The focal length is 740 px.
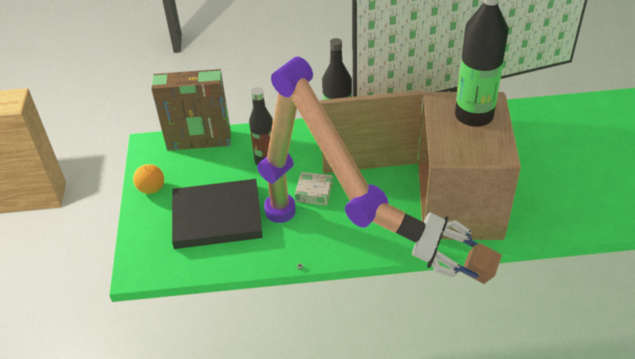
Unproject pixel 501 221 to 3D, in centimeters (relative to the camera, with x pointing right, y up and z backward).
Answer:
(41.7, -9.4, -168.4)

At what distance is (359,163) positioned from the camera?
1892 mm

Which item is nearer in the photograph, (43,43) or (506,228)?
(506,228)

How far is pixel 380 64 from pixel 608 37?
7.086ft

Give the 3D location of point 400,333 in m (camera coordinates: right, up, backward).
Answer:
(0.268, -0.501, -2.410)

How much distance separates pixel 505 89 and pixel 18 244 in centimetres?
209.4

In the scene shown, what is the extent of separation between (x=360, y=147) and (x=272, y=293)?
0.87 metres

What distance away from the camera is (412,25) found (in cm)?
171.0

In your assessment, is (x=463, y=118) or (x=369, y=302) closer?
(x=463, y=118)

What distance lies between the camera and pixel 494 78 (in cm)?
157.3

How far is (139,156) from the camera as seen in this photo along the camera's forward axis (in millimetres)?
1978

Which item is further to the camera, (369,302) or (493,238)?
(369,302)

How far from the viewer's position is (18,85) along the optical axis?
341.3cm

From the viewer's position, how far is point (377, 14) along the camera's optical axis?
165.9 centimetres

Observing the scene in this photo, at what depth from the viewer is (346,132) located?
1.81m

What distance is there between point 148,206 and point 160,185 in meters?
0.06

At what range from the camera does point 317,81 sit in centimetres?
335.1
